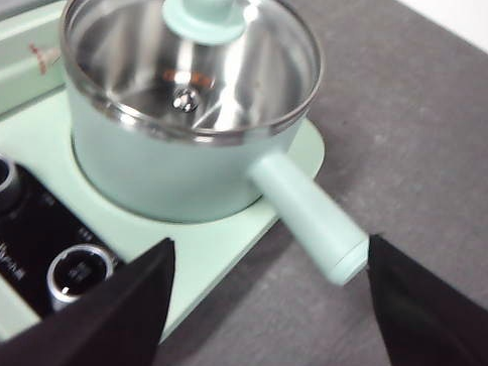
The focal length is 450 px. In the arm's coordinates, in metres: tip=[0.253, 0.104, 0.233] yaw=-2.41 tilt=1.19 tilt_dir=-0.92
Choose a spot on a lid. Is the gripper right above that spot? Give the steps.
Lid: at (152, 71)
Where the gripper would land: below the picture
Offset right in the picture ≈ -0.065 m
Offset up in the picture ≈ 0.191 m
Picture right, in the arm's axes = (cos(yaw), sin(yaw)) = (cos(-2.41), sin(-2.41)) = (-0.744, -0.668)
Picture up, in the arm's axes = (-sin(yaw), cos(yaw)) = (0.668, -0.744)
Move = offset right · picture right + offset up · picture up = -0.065 · (-0.744, -0.668) + 0.191 · (0.668, -0.744) = (0.176, -0.099) m
Goal = tip + move = (0.253, 0.104) + (0.176, -0.099) = (0.429, 0.005) m
Distance to move = √(0.176² + (-0.099)²) = 0.202 m
Lined up (within 0.02 m)? 0.202 ≥ 0.02, so no
